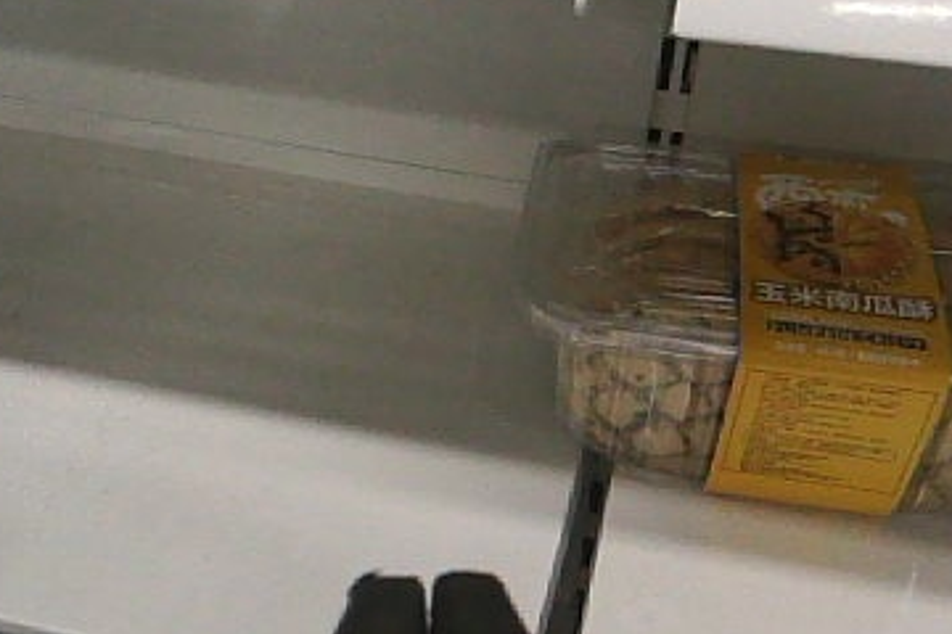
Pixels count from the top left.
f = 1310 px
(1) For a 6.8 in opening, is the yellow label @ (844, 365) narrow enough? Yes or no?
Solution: yes
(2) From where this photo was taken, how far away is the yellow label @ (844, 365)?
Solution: It's 461 mm away.
